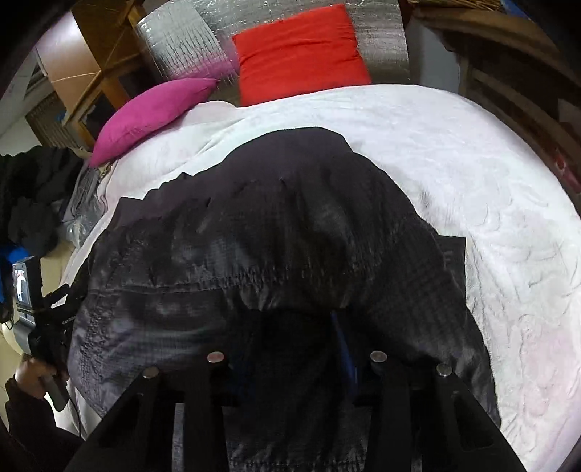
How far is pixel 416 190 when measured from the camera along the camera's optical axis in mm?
188

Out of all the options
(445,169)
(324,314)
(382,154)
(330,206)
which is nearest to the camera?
(324,314)

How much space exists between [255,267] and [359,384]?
90mm

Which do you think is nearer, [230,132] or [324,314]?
[324,314]

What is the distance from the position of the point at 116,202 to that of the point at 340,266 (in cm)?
70.4

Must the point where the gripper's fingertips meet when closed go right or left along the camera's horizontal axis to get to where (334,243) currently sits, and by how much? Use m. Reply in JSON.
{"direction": "right", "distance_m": 0.024}

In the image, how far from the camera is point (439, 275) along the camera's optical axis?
103mm

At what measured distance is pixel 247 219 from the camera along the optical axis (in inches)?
6.03

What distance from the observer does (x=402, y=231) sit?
126 mm

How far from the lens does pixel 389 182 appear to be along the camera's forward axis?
5.91 inches

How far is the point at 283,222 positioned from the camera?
0.146 metres

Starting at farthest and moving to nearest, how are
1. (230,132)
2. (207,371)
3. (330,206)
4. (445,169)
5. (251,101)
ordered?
(251,101) → (230,132) → (445,169) → (330,206) → (207,371)

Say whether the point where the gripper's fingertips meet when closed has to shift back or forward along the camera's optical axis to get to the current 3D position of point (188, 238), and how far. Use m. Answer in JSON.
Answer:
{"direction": "forward", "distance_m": 0.036}

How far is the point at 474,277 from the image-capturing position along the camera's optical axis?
0.134 metres

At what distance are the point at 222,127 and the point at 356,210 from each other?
436 millimetres

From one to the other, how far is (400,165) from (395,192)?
0.100m

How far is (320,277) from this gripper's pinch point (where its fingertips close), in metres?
0.027

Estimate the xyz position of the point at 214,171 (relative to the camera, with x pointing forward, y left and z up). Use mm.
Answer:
(232, 91, 95)

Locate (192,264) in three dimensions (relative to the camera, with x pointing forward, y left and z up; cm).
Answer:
(15.0, 7.3, -0.7)

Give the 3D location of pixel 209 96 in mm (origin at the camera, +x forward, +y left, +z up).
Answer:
(573, 285, 533)

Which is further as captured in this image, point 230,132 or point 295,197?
point 230,132

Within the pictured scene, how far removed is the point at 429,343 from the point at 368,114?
1.167 ft

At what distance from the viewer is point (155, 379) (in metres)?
0.062

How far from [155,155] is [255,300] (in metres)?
0.526

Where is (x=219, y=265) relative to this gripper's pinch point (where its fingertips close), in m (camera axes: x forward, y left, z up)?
(0.012, 0.050, 0.030)

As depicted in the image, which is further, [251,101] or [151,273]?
[251,101]

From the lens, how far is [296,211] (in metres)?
0.153
